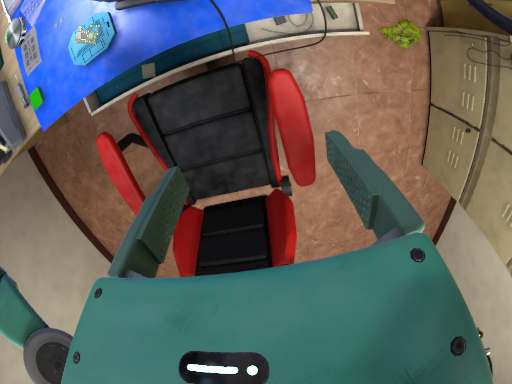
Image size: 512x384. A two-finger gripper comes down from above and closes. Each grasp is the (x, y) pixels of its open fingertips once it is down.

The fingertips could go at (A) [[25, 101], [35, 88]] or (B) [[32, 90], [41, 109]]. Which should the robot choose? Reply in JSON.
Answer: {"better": "B", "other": "finger_hits_object"}

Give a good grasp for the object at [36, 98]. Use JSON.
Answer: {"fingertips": [[34, 85], [44, 109]]}

